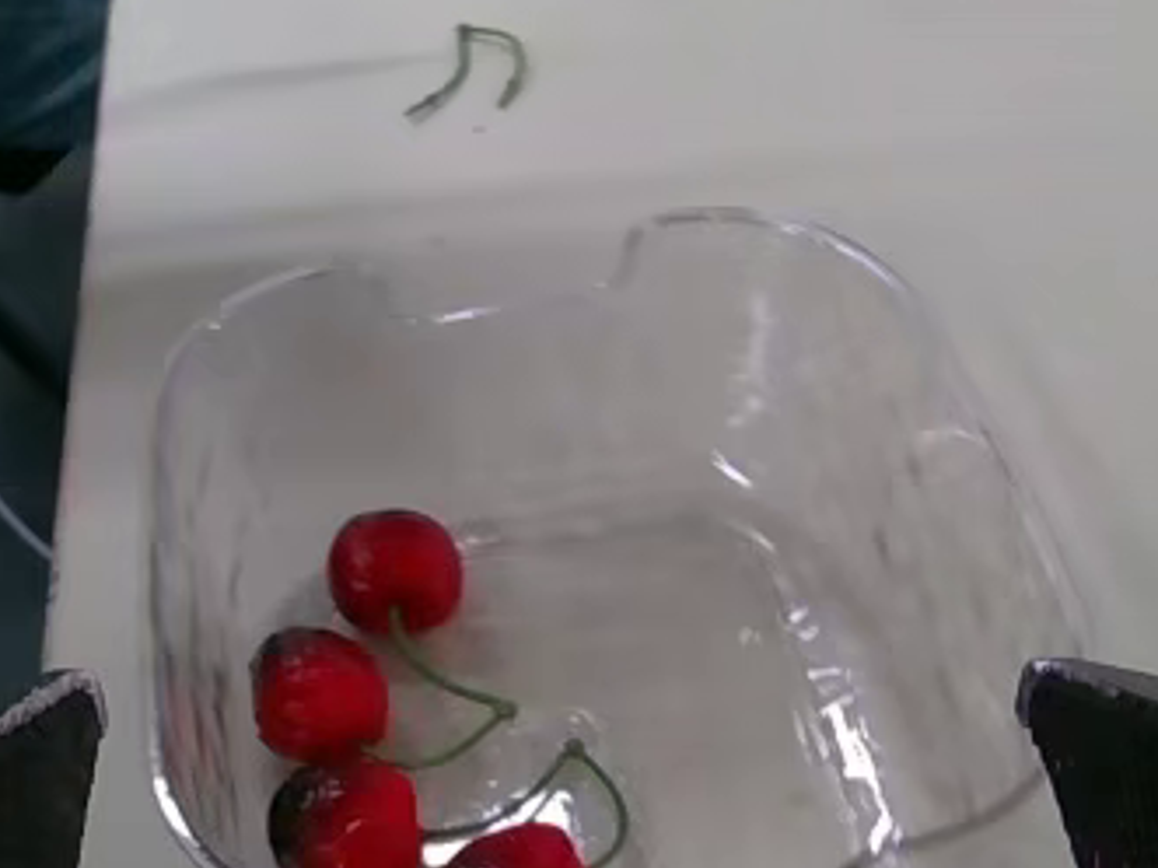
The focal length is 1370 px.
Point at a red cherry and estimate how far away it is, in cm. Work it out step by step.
Location: (393, 561)
Opposite edges: (330, 572), (460, 572)
Size in the image = 460 - 330 = 130 px
Actual size: about 2.9 cm
Distance = focal length * actual size / size in the image = 1370 * 2.9 / 130 = 30.6 cm
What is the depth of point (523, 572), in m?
0.326
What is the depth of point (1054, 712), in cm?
10.1
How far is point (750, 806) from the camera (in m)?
0.288
